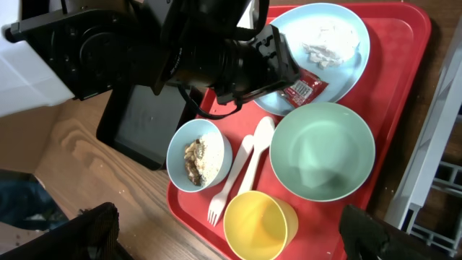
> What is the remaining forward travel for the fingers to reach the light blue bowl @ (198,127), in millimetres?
298 millimetres.
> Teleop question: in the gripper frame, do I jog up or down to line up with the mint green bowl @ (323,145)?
Down.
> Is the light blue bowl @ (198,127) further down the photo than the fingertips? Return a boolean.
False.
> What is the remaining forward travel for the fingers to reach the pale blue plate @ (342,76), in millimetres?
259 millimetres.
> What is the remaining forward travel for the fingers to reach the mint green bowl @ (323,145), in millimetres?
208 millimetres.
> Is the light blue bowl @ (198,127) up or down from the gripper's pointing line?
Down.
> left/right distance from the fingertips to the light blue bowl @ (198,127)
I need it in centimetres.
Left by 5.5 centimetres.
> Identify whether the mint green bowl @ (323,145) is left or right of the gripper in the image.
Right.
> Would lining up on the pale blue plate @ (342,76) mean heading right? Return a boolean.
True
